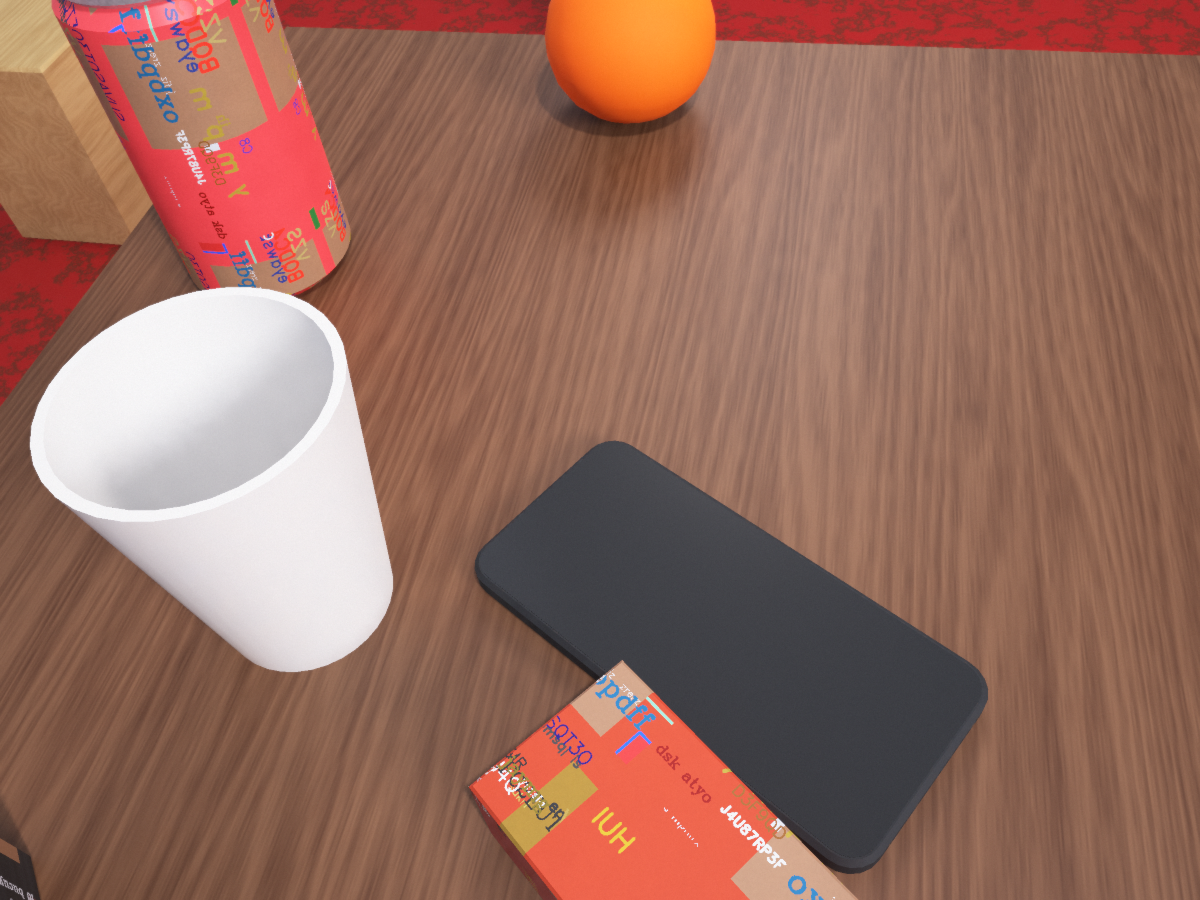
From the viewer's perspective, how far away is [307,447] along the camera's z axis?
0.738 feet

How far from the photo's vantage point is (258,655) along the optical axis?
286 millimetres

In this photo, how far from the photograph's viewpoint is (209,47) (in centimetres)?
31.7

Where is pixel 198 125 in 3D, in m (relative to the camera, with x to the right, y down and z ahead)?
(-0.135, -0.109, 0.333)

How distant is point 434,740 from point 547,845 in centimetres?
6.6

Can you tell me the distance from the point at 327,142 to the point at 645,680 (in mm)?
319

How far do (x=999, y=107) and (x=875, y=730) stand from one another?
1.026ft

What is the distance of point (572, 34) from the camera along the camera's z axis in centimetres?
41.7

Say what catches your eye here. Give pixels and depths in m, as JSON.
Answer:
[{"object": "phone", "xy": [740, 646], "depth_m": 0.281}]

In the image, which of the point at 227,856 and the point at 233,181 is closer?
the point at 227,856

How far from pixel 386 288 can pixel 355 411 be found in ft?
0.529

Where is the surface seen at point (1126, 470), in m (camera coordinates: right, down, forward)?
(0.169, 0.007, 0.318)

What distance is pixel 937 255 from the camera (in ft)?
1.276

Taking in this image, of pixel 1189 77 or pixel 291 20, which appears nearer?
pixel 1189 77

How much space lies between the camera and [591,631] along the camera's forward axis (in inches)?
11.31

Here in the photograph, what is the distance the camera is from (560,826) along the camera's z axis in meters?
0.226

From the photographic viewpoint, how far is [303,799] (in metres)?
0.271

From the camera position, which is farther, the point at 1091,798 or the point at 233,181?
the point at 233,181
